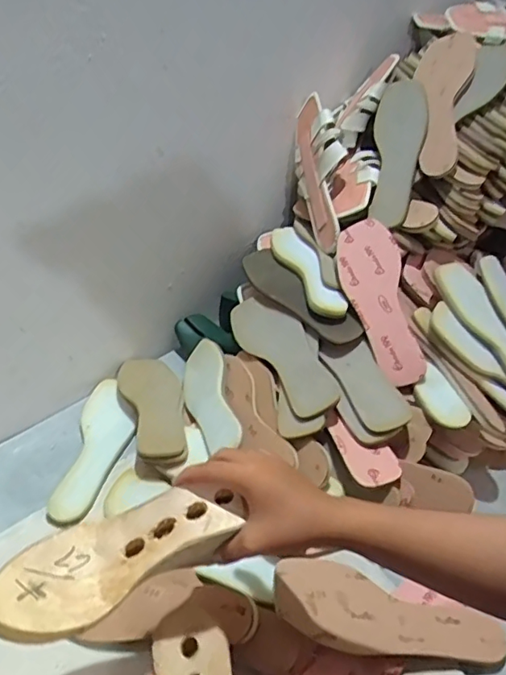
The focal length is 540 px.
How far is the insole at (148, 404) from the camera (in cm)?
75.6
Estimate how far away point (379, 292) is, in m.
0.709
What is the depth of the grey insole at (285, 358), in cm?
72.0
